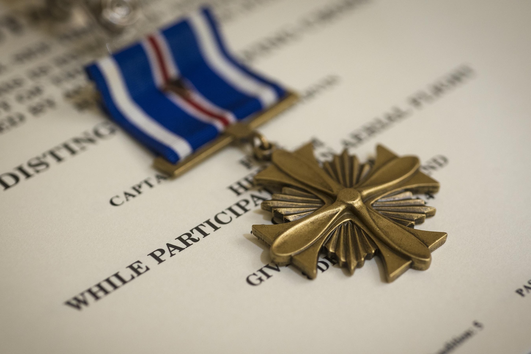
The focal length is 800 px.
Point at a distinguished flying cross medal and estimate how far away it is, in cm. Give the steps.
Position in the image: (229, 109)
Edge pixels: (115, 53), (428, 260)
Size in pixels = √((428 - 115)² + (260 - 53)²) = 375 px
Real size ≈ 8.6 cm
Distance = focal length · real size / size in pixels = 800 · 8.6 / 375 = 18.3 cm
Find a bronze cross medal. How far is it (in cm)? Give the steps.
Position in the image: (347, 212)
Edge pixels: (263, 202), (445, 232)
Size in pixels = √((445 - 263)² + (232 - 202)²) = 184 px
Real size ≈ 3.9 cm
Distance = focal length · real size / size in pixels = 800 · 3.9 / 184 = 17.0 cm
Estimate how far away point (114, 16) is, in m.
0.201
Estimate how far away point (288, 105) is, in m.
0.198
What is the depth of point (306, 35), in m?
0.228
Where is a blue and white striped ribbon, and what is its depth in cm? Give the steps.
Position in the image: (200, 81)
Edge pixels: (97, 88), (282, 88)
Size in pixels = 282 - 97 = 185 px
Real size ≈ 4.6 cm
Distance = focal length · real size / size in pixels = 800 · 4.6 / 185 = 19.9 cm
